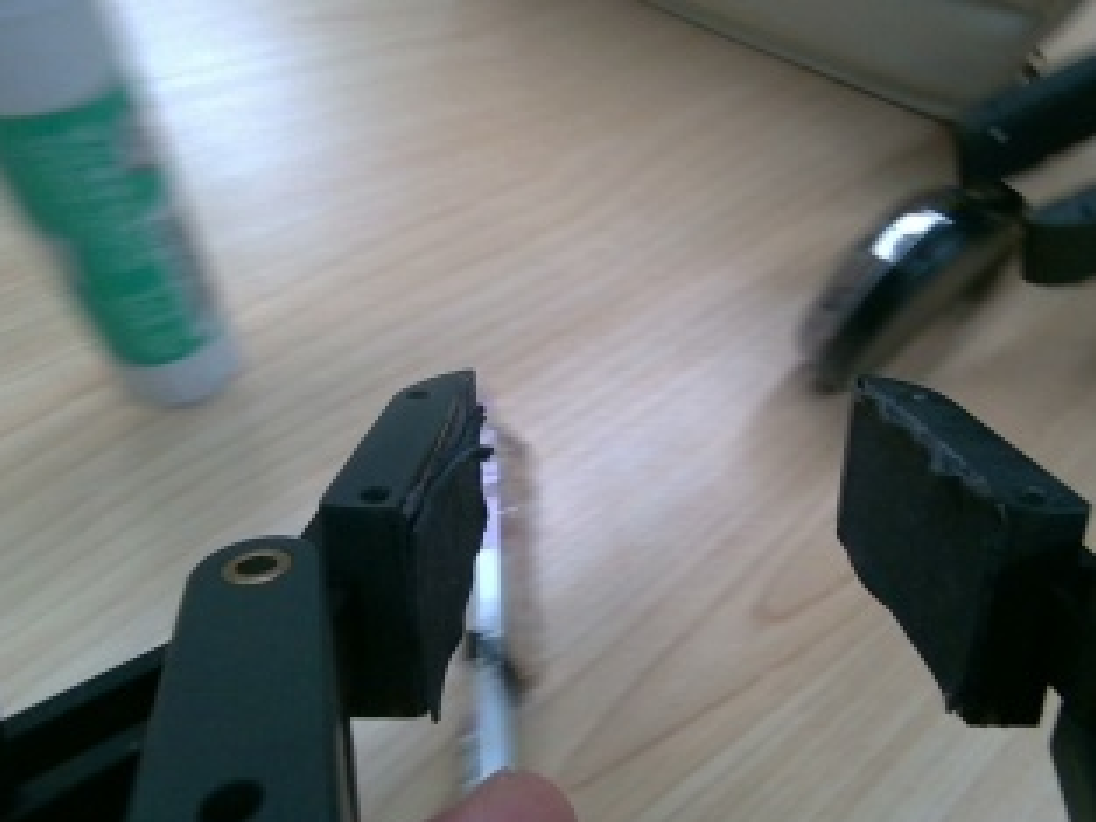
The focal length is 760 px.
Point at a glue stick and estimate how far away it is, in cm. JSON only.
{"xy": [22, 61], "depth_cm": 9.6}
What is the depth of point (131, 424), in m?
0.156
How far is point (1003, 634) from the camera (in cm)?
6.9
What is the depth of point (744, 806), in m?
0.134
